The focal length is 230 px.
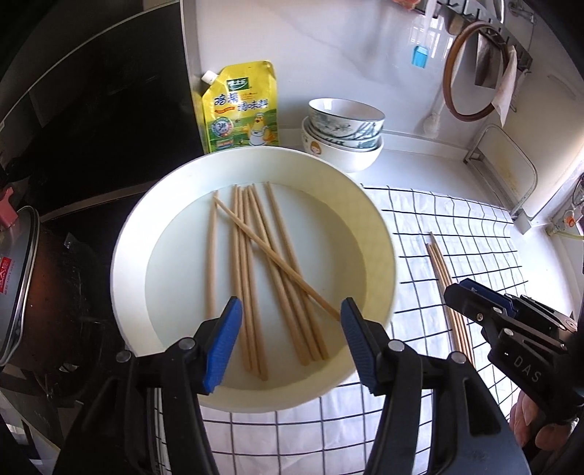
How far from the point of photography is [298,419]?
0.181m

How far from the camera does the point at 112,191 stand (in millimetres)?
320

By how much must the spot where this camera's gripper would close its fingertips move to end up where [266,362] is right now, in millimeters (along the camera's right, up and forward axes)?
(-24, -77, 62)

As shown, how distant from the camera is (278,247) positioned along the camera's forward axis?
25.9 centimetres

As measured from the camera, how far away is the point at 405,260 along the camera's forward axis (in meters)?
0.292

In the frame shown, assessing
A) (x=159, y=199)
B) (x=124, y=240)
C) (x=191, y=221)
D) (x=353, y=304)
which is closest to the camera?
(x=353, y=304)

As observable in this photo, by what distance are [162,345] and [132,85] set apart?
0.328 metres

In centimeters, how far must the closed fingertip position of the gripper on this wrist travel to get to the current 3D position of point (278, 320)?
9.5

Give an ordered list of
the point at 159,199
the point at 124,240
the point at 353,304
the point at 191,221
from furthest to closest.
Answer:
the point at 191,221, the point at 159,199, the point at 124,240, the point at 353,304

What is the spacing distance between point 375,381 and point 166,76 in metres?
0.351

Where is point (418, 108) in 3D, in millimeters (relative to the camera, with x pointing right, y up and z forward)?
(275, 297, 363)

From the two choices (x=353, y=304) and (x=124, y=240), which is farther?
(x=124, y=240)

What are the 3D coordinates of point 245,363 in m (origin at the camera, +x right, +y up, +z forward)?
(-0.045, -0.112, 0.189)

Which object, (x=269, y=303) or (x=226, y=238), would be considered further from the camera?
(x=226, y=238)

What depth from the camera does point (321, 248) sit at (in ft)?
0.867

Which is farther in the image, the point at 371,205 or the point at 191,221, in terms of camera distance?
the point at 191,221

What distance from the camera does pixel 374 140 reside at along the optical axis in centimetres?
29.6

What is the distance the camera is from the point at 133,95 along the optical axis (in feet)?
0.639

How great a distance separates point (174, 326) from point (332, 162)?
0.304 metres

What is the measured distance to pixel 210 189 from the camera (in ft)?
0.967

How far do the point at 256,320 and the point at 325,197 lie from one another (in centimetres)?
18.0

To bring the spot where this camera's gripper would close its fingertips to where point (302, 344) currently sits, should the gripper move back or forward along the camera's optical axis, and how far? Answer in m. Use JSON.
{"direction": "forward", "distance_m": 0.071}

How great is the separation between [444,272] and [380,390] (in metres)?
0.295

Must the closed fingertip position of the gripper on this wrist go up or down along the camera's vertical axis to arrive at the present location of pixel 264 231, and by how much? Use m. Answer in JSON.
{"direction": "up", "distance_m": 0.051}

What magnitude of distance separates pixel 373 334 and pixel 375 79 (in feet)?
1.406

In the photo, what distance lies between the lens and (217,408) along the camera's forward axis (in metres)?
0.121

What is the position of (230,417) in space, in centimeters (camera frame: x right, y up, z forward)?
(-6.3, -18.0, 17.5)
